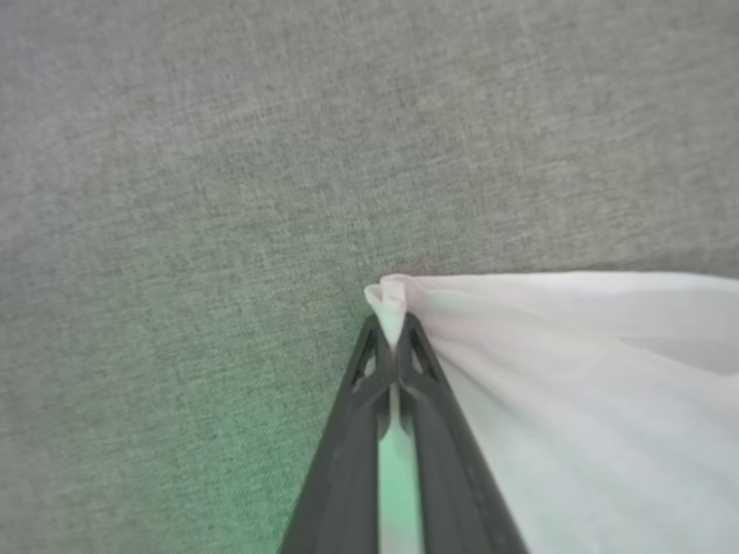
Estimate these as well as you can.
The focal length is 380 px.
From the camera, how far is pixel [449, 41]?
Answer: It's 9.6 cm away.
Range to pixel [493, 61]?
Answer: Around 9.4 cm.
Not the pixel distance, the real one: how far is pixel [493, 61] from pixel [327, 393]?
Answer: Roughly 10.0 cm.
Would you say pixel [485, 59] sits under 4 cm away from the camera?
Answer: Nope
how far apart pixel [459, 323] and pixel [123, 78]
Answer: They're about 11.9 cm apart.
